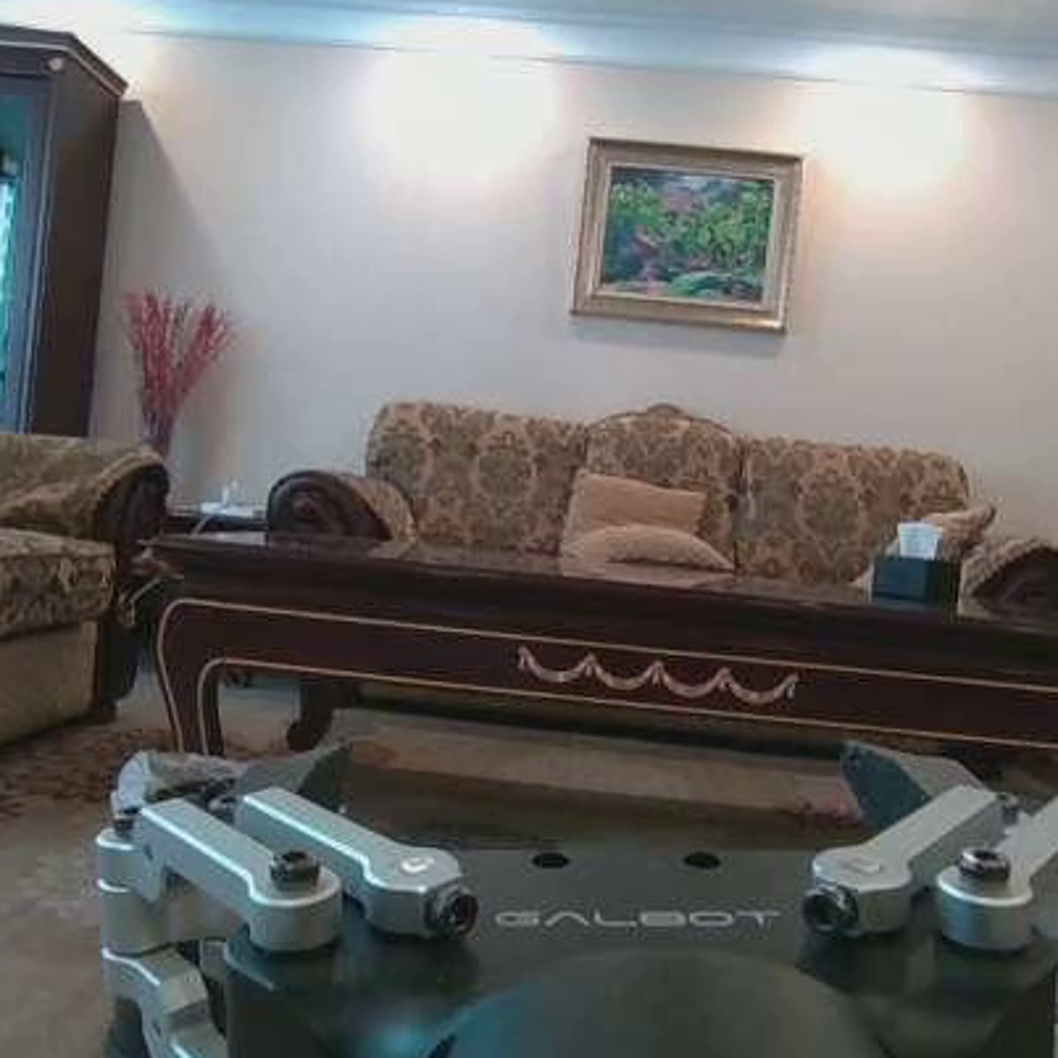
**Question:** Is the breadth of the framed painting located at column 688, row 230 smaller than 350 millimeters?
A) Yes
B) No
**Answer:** B

